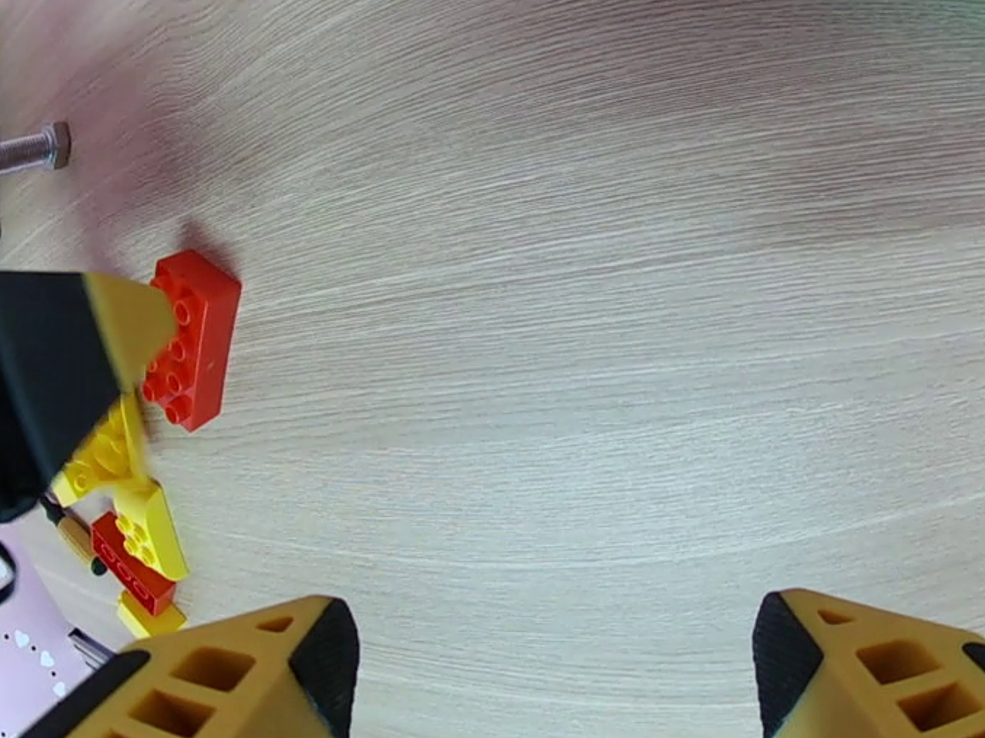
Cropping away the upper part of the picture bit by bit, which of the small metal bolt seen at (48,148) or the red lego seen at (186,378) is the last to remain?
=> the red lego
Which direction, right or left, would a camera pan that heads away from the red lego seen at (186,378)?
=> right
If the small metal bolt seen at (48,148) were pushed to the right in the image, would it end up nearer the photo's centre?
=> yes
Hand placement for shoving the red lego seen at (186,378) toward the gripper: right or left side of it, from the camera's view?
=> left
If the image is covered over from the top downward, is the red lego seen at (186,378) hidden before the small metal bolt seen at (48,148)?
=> no
